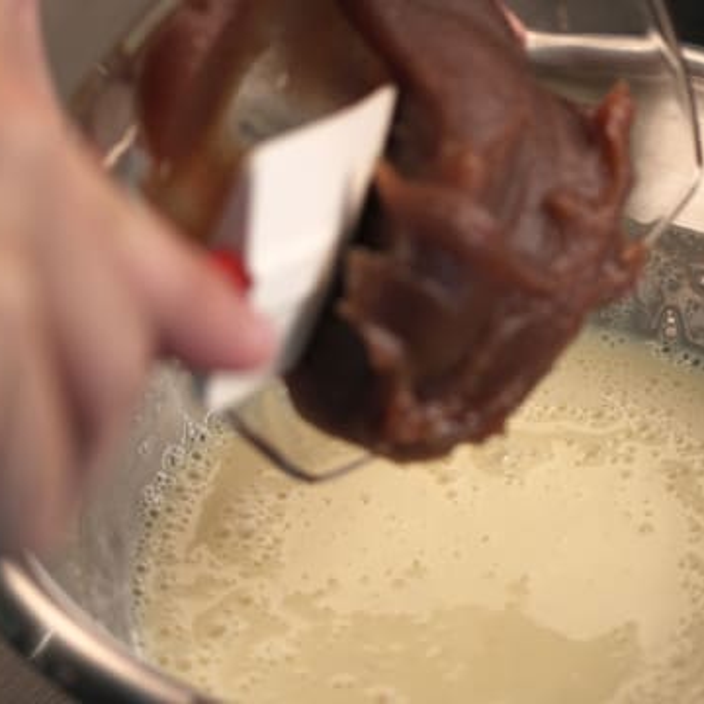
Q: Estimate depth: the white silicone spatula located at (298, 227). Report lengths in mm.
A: Estimated at 526 millimeters.
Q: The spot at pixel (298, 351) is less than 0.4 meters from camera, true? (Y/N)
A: N
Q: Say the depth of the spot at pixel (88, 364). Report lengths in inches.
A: About 17.8 inches from the camera.
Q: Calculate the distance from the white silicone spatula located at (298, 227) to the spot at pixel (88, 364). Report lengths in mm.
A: My estimate is 89 millimeters.
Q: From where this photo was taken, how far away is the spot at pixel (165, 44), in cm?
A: Looks like 56.7 centimeters.
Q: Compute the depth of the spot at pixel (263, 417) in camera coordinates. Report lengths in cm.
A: Close to 61.1 centimeters.
